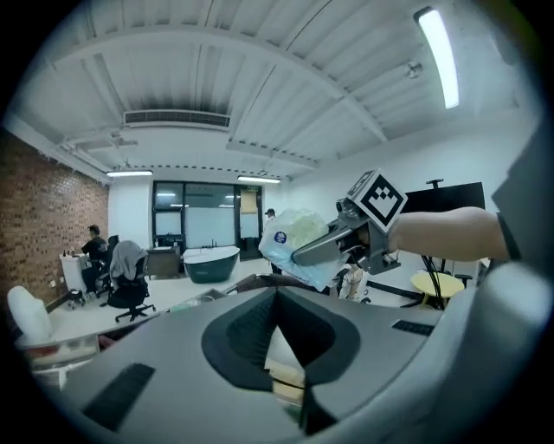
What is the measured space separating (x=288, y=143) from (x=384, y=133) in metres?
2.294

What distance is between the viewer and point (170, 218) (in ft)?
13.529

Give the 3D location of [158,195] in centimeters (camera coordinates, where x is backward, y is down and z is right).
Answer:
(-385.6, -94.0, -454.2)

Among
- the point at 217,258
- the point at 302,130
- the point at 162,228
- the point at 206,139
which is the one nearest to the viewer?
the point at 206,139

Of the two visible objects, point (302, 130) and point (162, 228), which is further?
point (162, 228)

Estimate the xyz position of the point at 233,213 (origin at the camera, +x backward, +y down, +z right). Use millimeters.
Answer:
(-5370, -283, -1946)

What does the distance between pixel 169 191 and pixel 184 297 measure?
4014mm

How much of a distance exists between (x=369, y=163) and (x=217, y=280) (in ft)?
16.130

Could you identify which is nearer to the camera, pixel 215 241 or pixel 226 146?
pixel 226 146

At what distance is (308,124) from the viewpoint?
223.4cm

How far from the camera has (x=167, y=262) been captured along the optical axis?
9.694ft

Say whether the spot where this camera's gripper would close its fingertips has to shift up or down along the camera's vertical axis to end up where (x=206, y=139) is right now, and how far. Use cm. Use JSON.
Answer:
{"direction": "up", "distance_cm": 155.4}

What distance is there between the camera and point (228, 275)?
126.86 inches

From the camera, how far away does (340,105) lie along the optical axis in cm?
153.1

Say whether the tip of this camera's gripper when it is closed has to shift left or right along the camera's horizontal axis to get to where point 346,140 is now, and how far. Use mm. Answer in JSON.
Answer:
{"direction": "right", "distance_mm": 1719}

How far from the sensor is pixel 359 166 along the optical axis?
302.3 centimetres

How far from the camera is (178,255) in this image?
334.6 cm

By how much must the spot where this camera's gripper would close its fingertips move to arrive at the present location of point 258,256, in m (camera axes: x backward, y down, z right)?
(-5.615, 1.570, -0.936)

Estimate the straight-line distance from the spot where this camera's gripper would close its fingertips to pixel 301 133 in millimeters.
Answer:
3163

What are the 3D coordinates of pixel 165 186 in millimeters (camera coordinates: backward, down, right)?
(-3996, -1322, -4347)

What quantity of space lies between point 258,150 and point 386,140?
316.0 cm

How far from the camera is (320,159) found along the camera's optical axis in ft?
13.094

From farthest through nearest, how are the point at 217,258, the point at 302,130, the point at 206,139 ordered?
the point at 217,258
the point at 302,130
the point at 206,139

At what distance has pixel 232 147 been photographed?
9.348 feet

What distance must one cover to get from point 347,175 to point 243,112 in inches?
119.79

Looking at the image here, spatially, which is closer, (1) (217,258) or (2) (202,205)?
(1) (217,258)

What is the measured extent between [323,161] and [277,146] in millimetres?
1753
